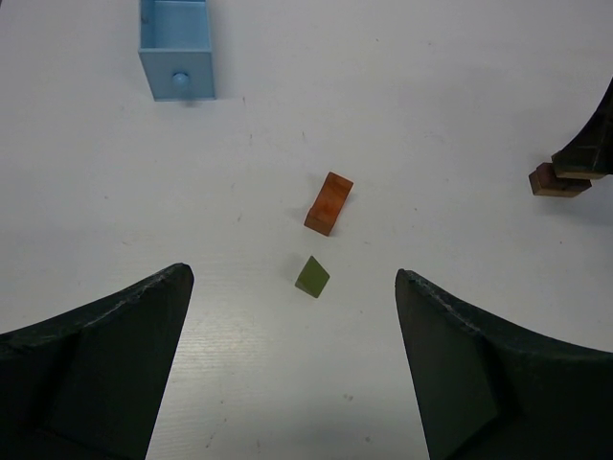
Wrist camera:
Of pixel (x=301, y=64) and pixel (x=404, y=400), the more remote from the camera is pixel (x=301, y=64).
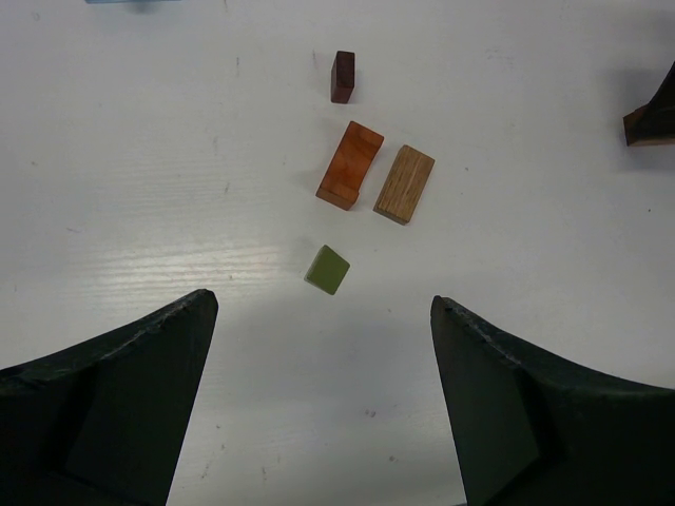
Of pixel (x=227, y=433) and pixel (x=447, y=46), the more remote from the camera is pixel (x=447, y=46).
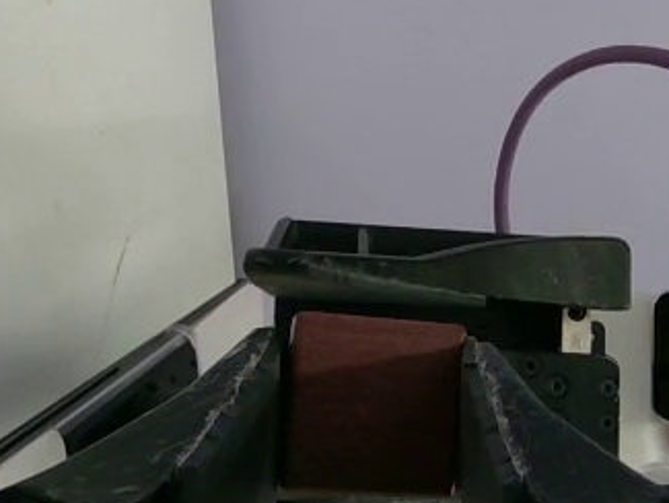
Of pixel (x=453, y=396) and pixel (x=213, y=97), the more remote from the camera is pixel (x=213, y=97).
